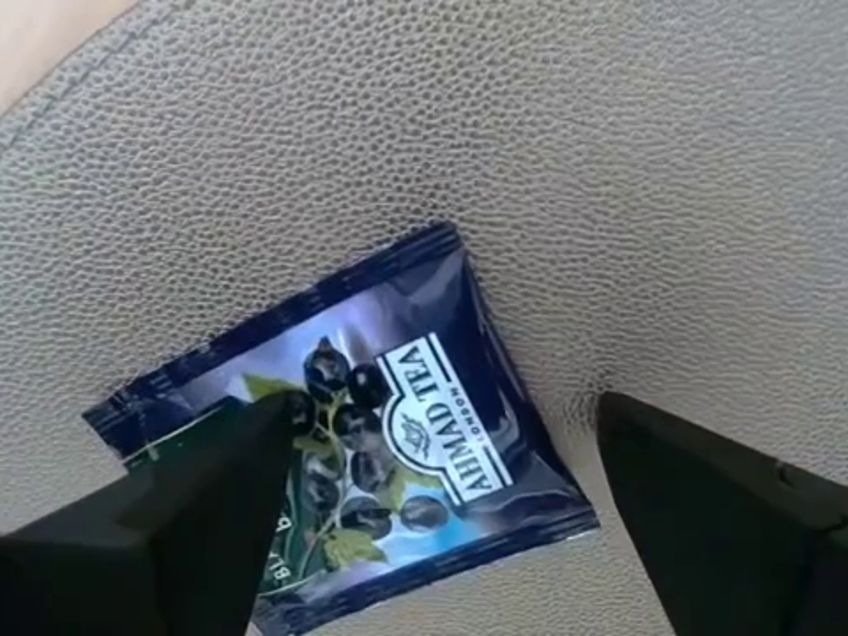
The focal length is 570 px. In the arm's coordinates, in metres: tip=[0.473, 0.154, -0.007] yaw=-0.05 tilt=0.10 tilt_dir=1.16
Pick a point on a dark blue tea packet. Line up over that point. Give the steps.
Dark blue tea packet: pixel (359, 444)
Where the gripper would land: (449, 422)
Gap right in the image ≈ -0.018 m
Gap up in the image ≈ -0.001 m
Image right, in the arm's axes = (cos(yaw), sin(yaw)) = (cos(-0.05), sin(-0.05)) = (0.999, -0.050)
Image up, in the arm's axes = (-sin(yaw), cos(yaw)) = (0.050, 0.999)
Move = gap right × image right + gap up × image up = -0.018 × (0.999, -0.050) + (-0.001) × (0.050, 0.999) = (-0.018, 0.000) m
Goal = tip + move = (0.473, 0.154) + (-0.018, 0.000) = (0.455, 0.154) m
Length of the move = √((-0.018)² + 0.000²) = 0.018 m
Lined up before the move (within 0.02 m)? 0.018 < 0.02, so yes
